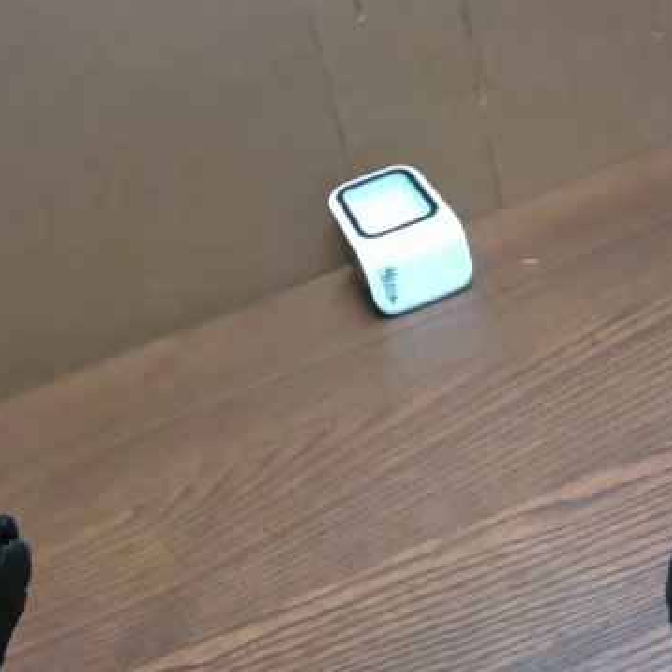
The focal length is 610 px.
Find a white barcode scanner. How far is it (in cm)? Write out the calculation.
Location: (400, 224)
Edges: (349, 258), (455, 216)
Apparent size = √((455 − 349)² + (258 − 216)²) = 114 px
Actual size ≈ 9.3 cm
Depth = focal length × actual size ÷ apparent size = 610 × 9.3 ÷ 114 = 49.8 cm
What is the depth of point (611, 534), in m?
0.278
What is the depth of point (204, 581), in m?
0.328
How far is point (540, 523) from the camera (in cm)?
29.4
